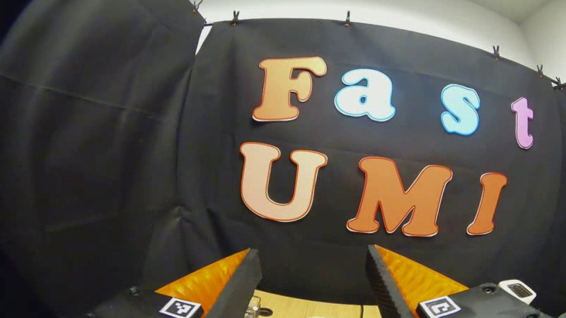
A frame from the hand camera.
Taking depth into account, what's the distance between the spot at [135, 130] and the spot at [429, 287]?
830 millimeters
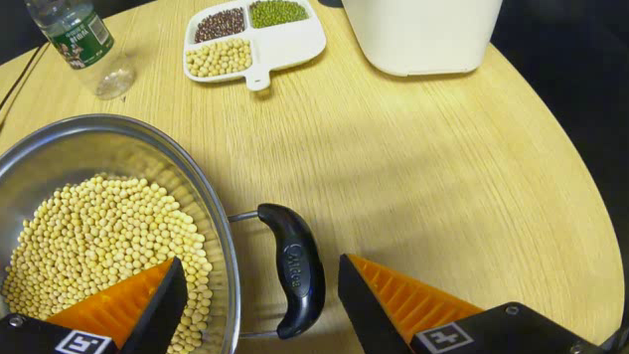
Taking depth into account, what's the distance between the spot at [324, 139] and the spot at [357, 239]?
99 millimeters
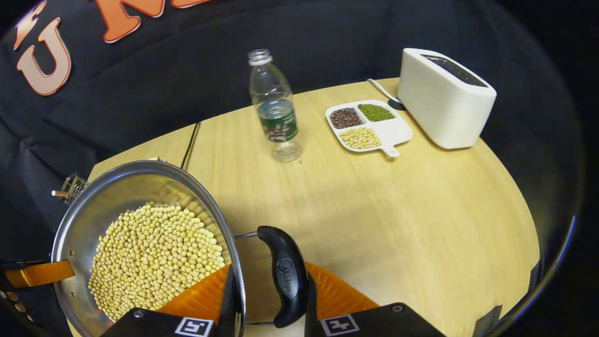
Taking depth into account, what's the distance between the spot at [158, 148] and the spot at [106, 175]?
340 millimeters
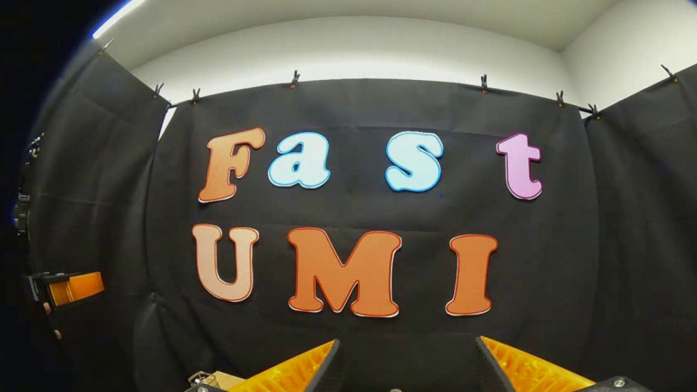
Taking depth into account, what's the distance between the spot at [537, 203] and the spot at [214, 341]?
1184 millimeters
